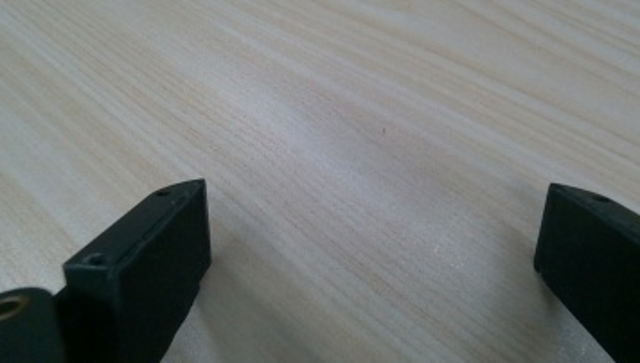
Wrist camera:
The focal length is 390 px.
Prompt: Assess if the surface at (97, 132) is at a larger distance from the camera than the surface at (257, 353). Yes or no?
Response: yes

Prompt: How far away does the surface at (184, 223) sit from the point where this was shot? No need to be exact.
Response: 7 centimeters

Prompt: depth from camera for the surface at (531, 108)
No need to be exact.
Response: 12 centimeters

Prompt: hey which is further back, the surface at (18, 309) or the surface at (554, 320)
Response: the surface at (554, 320)

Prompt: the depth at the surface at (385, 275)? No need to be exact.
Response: 10 centimeters

